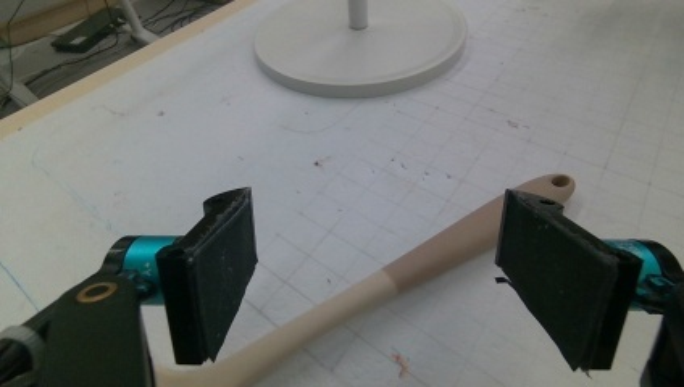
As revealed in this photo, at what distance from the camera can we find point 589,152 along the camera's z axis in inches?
9.19

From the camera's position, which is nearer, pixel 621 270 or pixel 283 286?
pixel 621 270

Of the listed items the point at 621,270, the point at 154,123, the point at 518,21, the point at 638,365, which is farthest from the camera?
the point at 518,21

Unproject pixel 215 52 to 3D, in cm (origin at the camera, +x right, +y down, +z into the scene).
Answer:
(-13.0, -14.5, 35.7)

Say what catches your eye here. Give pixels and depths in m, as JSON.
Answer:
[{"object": "wooden spoon", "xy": [420, 262], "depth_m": 0.174}]

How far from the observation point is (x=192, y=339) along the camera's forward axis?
7.0 cm

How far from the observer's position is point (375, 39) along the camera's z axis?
0.330 meters

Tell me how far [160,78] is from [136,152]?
0.343 ft

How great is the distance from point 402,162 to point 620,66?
0.218 meters

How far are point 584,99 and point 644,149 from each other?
5.9 cm

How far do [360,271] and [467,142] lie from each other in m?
0.125

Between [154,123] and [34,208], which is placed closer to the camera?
[34,208]

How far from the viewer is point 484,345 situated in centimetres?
16.1

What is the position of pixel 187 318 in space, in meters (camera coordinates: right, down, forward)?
(-0.031, 0.025, 0.070)

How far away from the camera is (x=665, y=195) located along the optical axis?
0.681 feet

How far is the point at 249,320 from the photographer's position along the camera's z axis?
0.177 meters

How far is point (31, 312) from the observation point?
0.188m

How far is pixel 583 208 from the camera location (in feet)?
0.674
